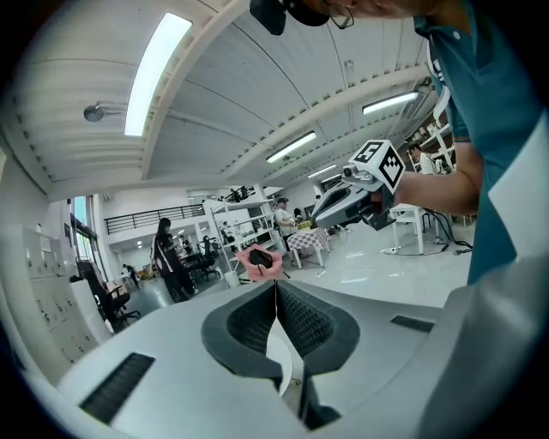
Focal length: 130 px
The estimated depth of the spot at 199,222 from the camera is 323.4 inches.
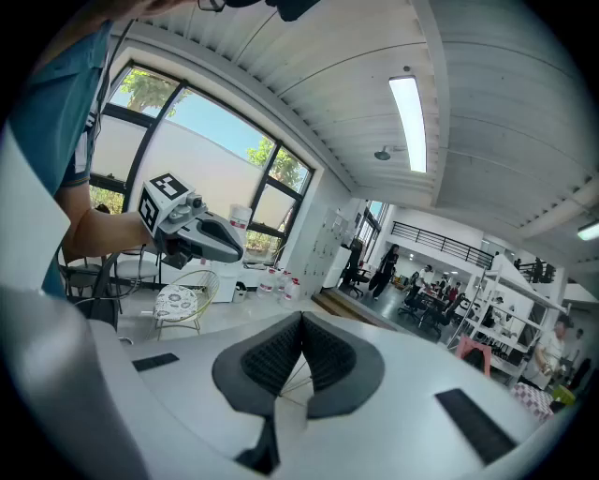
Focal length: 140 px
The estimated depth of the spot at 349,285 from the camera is 167.2 inches.
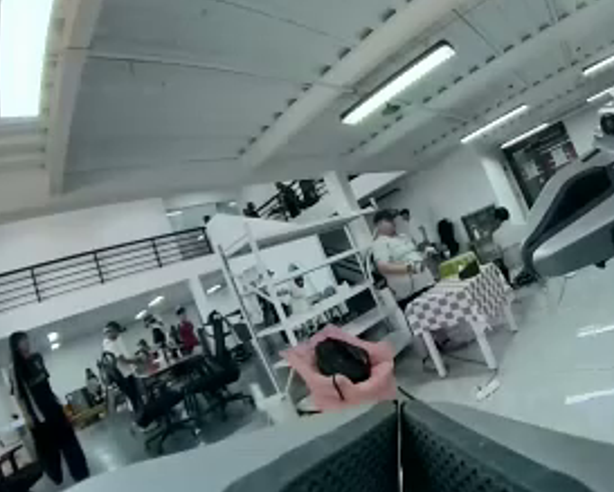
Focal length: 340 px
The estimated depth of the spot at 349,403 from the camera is 100.8 inches.
